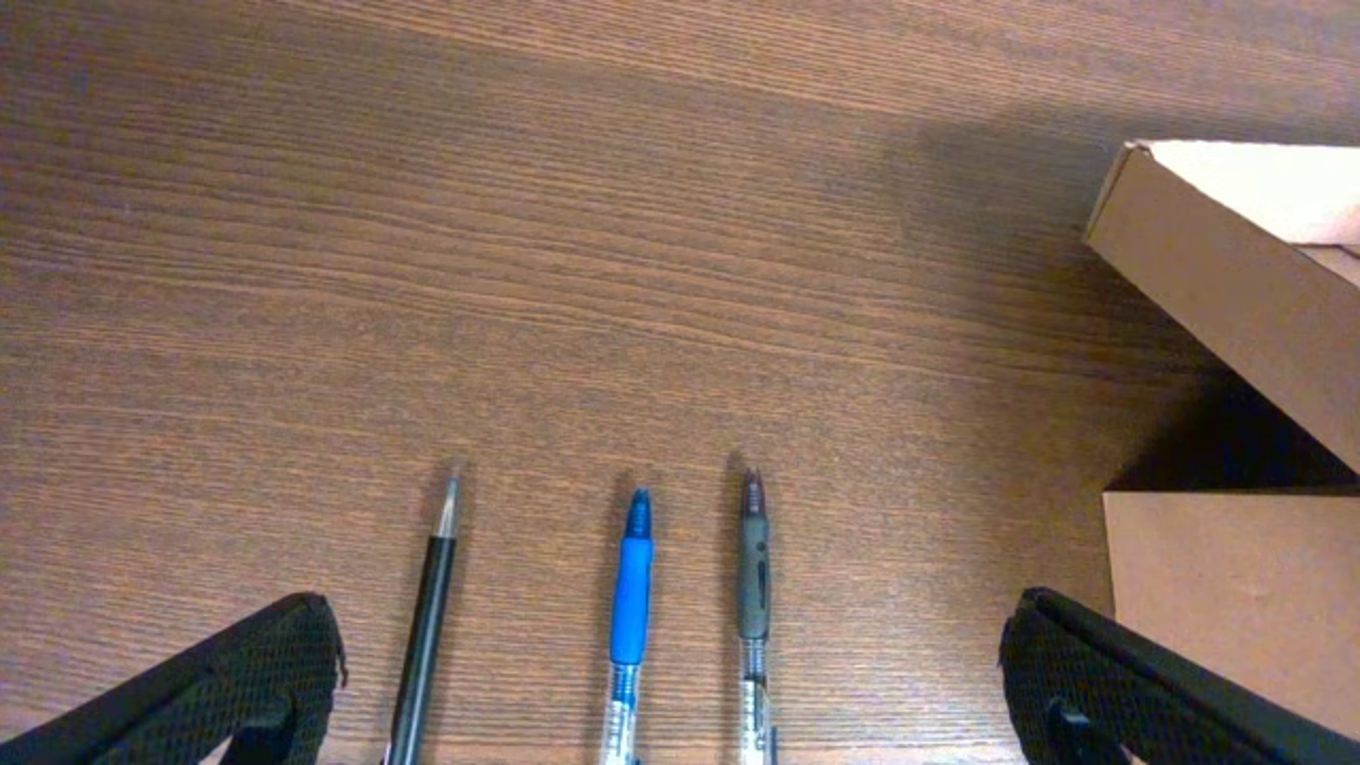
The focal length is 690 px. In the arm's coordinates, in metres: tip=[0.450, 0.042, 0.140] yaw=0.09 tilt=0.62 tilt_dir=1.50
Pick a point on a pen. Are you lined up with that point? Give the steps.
Pen: pixel (634, 549)
Spot straight below the gripper: (632, 548)
Offset right in the image ≈ 0.001 m
Offset up in the image ≈ 0.000 m
Image right, in the arm's axes = (cos(yaw), sin(yaw)) = (cos(0.09), sin(0.09)) = (0.996, 0.090)
Image up, in the arm's axes = (-sin(yaw), cos(yaw)) = (-0.090, 0.996)
Move = offset right × image right + offset up × image up = 0.001 × (0.996, 0.090) + 0.000 × (-0.090, 0.996) = (0.001, 0.000) m
Goal = tip + move = (0.450, 0.042) + (0.001, 0.000) = (0.451, 0.042) m
Distance to move = √(0.001² + 0.000²) = 0.001 m
Lined up (within 0.02 m)? 0.001 < 0.02, so yes
